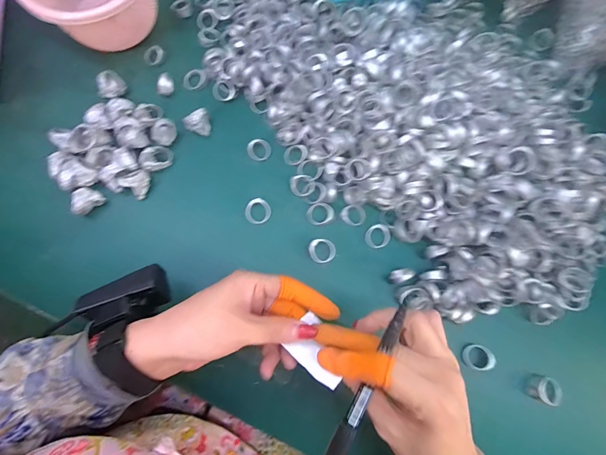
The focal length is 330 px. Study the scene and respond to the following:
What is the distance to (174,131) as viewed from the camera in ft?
1.224

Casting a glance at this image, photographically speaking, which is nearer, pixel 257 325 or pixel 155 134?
pixel 257 325

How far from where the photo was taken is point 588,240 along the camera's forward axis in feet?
1.229

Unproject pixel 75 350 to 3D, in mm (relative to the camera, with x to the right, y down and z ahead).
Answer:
(-176, 94, 249)

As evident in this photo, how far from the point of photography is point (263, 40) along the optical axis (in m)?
0.388

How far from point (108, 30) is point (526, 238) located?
492mm

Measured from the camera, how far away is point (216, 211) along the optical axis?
381mm

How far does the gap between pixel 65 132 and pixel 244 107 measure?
0.677ft

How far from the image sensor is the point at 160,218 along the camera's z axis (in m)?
0.371

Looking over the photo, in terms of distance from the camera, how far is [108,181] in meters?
0.351

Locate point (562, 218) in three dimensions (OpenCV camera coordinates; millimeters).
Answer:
(243, -11, 332)

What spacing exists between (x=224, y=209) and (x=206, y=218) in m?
0.023

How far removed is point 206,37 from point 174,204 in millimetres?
223

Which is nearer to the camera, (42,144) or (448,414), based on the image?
(448,414)

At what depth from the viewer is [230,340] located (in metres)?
0.244

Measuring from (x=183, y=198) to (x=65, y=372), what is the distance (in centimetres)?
19.8

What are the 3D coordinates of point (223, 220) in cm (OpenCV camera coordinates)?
(-9.5, -0.9, 38.1)

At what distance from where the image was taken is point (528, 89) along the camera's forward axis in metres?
0.414

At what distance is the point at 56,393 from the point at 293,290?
0.192 m

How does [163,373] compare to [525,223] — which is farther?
[525,223]

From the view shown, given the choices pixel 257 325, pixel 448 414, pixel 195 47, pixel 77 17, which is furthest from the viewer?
pixel 195 47

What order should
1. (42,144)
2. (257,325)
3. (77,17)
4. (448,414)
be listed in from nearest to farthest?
(448,414)
(257,325)
(77,17)
(42,144)

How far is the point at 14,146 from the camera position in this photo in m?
0.372
